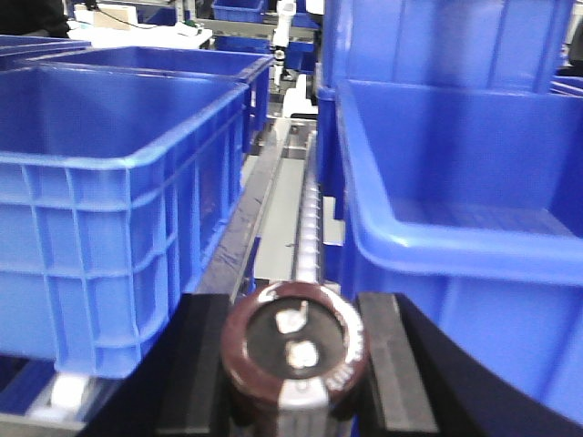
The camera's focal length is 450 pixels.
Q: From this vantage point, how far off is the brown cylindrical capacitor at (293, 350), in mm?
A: 83 mm
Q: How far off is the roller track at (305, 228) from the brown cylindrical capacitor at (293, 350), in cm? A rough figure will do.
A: 51 cm
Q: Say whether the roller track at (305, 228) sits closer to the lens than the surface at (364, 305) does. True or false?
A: False
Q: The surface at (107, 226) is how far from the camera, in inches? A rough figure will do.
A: 11 in
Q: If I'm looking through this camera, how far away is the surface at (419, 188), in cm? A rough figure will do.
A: 66 cm
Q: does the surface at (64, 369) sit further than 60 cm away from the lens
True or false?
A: False
